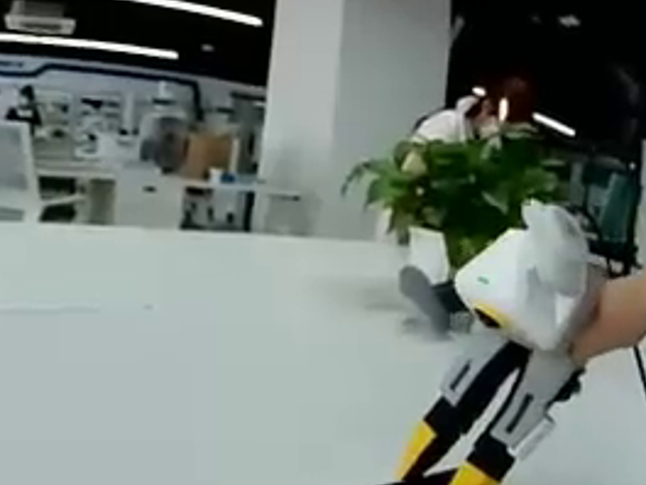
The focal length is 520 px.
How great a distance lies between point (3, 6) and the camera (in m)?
4.408

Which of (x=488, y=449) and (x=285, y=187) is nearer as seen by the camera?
(x=488, y=449)

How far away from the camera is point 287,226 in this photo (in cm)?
362.7

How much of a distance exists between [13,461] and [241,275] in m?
0.622

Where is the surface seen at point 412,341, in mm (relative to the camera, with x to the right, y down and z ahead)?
(125, 131, 692)

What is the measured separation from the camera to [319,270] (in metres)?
1.034

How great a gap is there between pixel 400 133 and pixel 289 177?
85.2 centimetres

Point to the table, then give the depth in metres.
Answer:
(42,378), 0.391 metres

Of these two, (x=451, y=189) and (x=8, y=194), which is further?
(x=8, y=194)

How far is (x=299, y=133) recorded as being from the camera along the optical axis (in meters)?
3.612

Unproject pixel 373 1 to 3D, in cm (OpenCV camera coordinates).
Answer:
(43.0, -162.0, 328.6)

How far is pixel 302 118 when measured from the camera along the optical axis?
3.608 m

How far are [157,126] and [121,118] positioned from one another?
1839mm

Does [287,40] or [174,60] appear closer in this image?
[287,40]

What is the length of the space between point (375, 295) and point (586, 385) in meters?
0.412

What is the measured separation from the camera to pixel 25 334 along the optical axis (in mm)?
467

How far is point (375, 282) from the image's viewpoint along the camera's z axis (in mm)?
1016

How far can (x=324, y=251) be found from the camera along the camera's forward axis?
1.261 metres

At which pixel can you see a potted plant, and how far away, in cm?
(463,187), 80.9 cm
